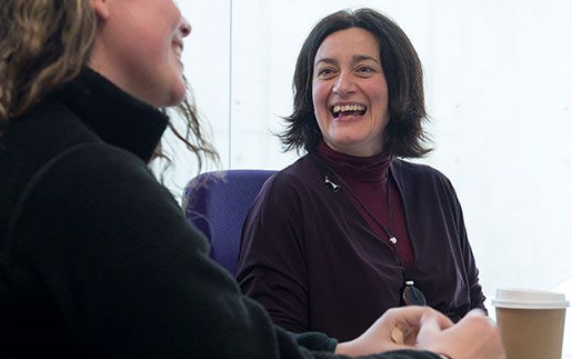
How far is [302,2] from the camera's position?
11.5 ft

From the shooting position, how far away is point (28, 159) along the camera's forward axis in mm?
904

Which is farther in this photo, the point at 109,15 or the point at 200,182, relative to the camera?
the point at 200,182

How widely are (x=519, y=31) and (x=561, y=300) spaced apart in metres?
2.75

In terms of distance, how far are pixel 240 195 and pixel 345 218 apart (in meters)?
0.26

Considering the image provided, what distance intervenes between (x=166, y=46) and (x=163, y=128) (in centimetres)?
11

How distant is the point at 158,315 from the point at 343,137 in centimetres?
146

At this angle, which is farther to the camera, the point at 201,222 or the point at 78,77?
the point at 201,222

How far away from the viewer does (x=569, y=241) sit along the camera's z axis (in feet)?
12.7

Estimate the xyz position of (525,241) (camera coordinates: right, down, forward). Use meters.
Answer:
(0.96, 0.25, 3.82)

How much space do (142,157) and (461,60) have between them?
284 centimetres

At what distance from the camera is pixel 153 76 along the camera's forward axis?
1108 mm

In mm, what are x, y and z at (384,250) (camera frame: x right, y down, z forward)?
(218, 157, 2105)

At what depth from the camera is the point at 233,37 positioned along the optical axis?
3411mm

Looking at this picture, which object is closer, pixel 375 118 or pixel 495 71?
pixel 375 118

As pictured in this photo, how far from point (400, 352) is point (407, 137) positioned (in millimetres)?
1425

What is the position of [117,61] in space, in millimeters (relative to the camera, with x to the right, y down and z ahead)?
(-193, -135, 1089)

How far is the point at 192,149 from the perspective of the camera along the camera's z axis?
4.61ft

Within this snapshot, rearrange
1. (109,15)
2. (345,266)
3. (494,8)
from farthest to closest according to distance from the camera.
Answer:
(494,8) > (345,266) > (109,15)

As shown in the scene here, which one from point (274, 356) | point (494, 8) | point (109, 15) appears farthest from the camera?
point (494, 8)

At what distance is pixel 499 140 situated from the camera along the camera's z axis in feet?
12.4

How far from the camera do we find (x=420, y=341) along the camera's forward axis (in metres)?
1.14

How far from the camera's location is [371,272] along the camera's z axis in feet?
6.65
